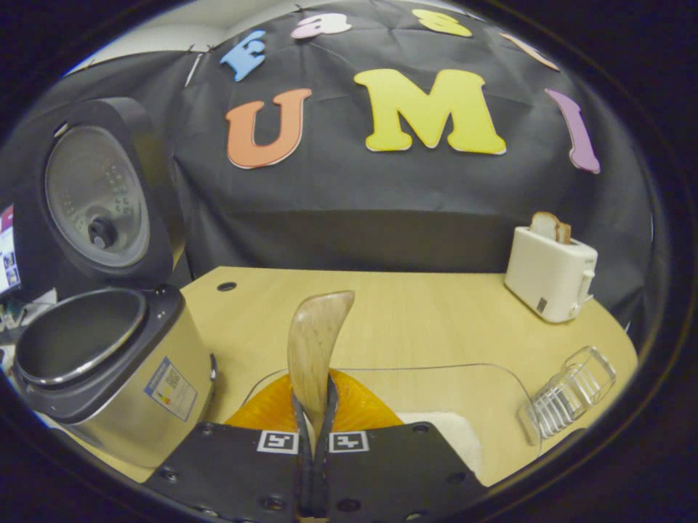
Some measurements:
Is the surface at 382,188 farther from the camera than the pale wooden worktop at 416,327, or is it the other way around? The surface at 382,188
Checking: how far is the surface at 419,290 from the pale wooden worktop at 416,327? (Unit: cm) 14.6 centimetres
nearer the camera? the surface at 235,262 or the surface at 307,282 The surface at 307,282
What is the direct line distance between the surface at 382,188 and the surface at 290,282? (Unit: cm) 35.6 centimetres
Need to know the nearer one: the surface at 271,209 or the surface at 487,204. The surface at 487,204
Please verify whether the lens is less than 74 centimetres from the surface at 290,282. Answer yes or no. Yes
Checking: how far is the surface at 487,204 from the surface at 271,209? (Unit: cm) 61.2 centimetres
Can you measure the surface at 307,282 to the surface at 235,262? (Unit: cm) 40.5 centimetres
